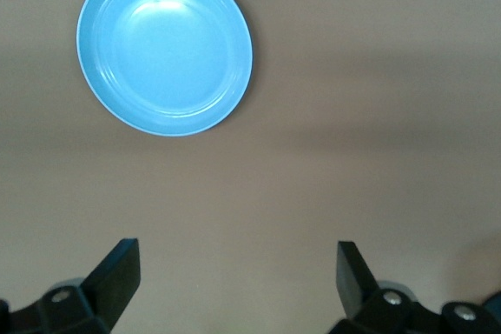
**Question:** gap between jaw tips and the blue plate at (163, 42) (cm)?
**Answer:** 30.0

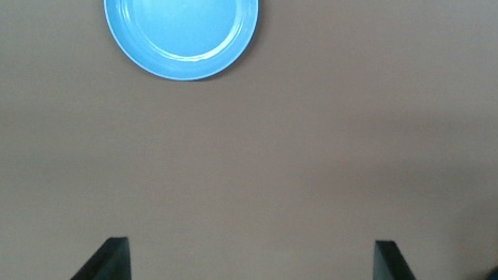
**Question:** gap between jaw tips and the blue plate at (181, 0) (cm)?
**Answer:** 44.9

